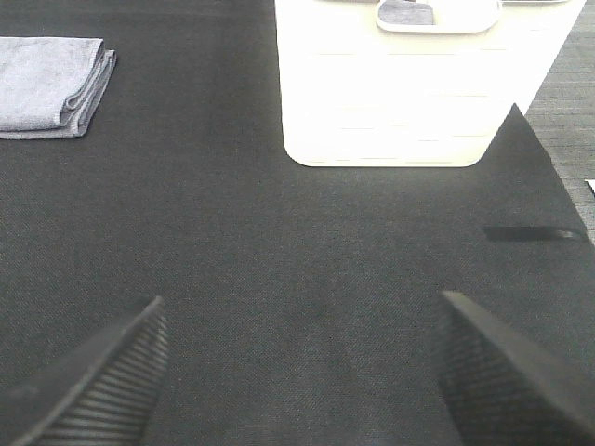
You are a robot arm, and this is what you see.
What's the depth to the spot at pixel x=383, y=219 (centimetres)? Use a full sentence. The z-distance from the camera to the spot at pixel x=383, y=219 is 44.9 centimetres.
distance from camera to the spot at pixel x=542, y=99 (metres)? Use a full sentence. The spot at pixel x=542, y=99 lies at roughly 1.633 metres from the camera.
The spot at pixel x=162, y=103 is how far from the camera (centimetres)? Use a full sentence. The spot at pixel x=162, y=103 has a depth from the camera of 54.4 centimetres.
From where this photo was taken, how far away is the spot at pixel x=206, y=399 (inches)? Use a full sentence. From the viewpoint of this photo, the spot at pixel x=206, y=399 is 13.3 inches away.
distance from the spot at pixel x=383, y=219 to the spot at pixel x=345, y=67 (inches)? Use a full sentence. From the spot at pixel x=383, y=219 to the spot at pixel x=345, y=67 it is 5.9 inches.
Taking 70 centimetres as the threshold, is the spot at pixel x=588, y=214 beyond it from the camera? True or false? True.
